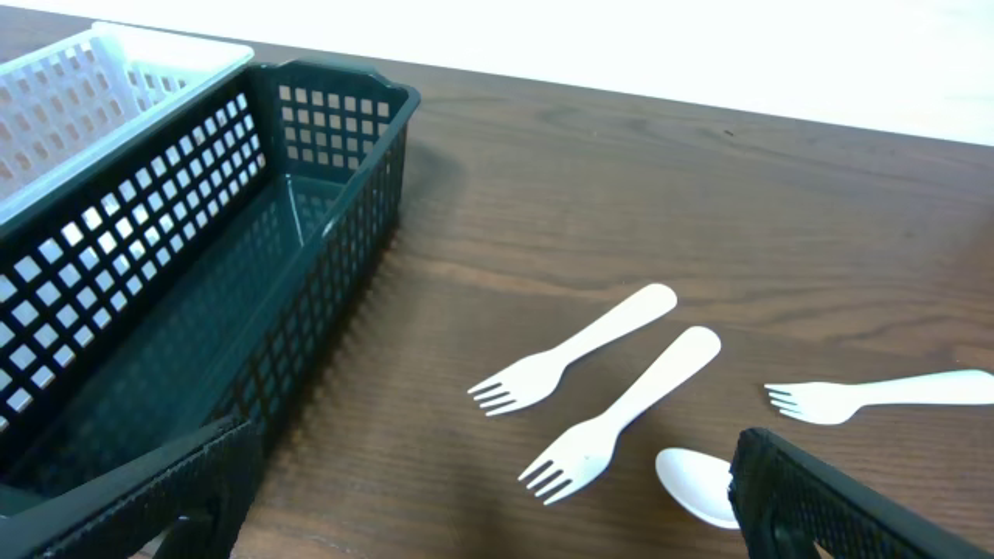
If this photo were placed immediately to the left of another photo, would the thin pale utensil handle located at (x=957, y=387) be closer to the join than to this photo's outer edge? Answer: Yes
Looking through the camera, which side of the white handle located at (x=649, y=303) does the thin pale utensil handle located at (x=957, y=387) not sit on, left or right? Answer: Left
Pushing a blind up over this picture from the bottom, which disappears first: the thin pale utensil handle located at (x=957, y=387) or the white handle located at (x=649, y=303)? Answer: The thin pale utensil handle
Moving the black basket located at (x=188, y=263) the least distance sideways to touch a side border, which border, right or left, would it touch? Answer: Left
